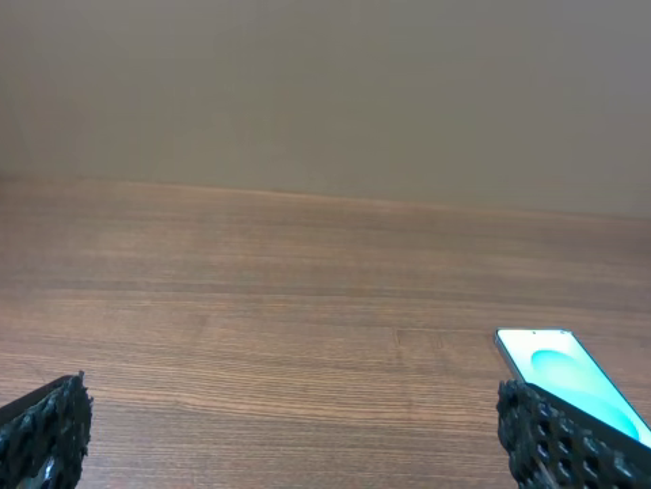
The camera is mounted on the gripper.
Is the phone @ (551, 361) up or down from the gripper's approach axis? down
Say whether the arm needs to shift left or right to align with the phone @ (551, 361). right
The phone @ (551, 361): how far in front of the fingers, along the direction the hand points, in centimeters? 20.2
